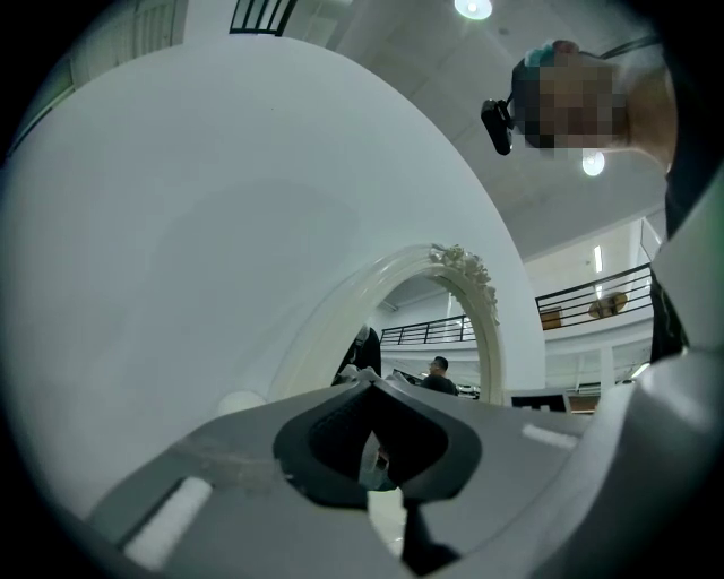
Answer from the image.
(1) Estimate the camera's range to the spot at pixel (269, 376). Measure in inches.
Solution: Roughly 6.4 inches.
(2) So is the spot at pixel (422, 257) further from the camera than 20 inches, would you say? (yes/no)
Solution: No.
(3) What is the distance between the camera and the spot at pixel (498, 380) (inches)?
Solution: Roughly 13.8 inches.
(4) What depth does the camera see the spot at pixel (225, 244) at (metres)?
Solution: Roughly 0.159 metres.
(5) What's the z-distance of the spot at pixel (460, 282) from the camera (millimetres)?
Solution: Roughly 359 millimetres.
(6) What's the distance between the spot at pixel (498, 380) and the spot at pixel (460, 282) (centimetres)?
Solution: Roughly 28.3 centimetres.
